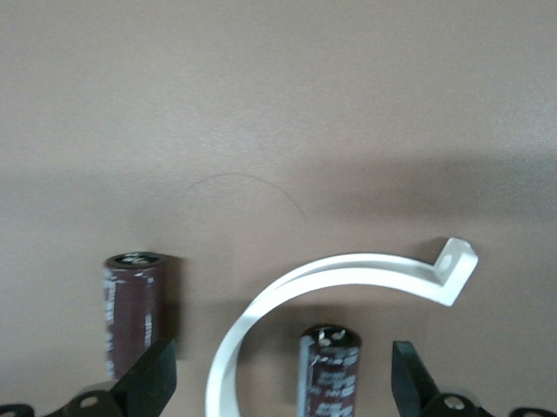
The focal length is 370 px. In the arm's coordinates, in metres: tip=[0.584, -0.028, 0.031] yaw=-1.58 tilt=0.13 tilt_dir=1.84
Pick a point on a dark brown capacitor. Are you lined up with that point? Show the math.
Dark brown capacitor: at (329, 348)
Where the gripper would land: (295, 327)
Gap right in the picture ≈ 0.020 m
Gap up in the picture ≈ 0.001 m
Picture right, in the arm's axes = (cos(yaw), sin(yaw)) = (cos(-1.58), sin(-1.58)) = (-0.009, -1.000)
Picture up, in the arm's axes = (-sin(yaw), cos(yaw)) = (1.000, -0.009)
Move = gap right * picture right + gap up * picture up = 0.020 * (-0.009, -1.000) + 0.001 * (1.000, -0.009) = (0.001, -0.020) m
Target = tip + move = (0.584, -0.028) + (0.001, -0.020) = (0.585, -0.048) m
Length of the move = sqrt(0.001^2 + (-0.020)^2) = 0.02002 m
Lined up (within 0.02 m)? 0.02002 >= 0.02, so no
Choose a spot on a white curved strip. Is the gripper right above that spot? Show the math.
White curved strip: at (439, 281)
Where the gripper would land: (295, 327)
Gap right in the picture ≈ 0.070 m
Gap up in the picture ≈ 0.034 m
Picture right, in the arm's axes = (cos(yaw), sin(yaw)) = (cos(-1.58), sin(-1.58)) = (-0.009, -1.000)
Picture up, in the arm's axes = (-sin(yaw), cos(yaw)) = (1.000, -0.009)
Move = gap right * picture right + gap up * picture up = 0.070 * (-0.009, -1.000) + 0.034 * (1.000, -0.009) = (0.033, -0.070) m
Target = tip + move = (0.584, -0.028) + (0.033, -0.070) = (0.617, -0.098) m
Length of the move = sqrt(0.033^2 + (-0.070)^2) = 0.077 m
Lined up (within 0.02 m)? 0.077 >= 0.02, so no
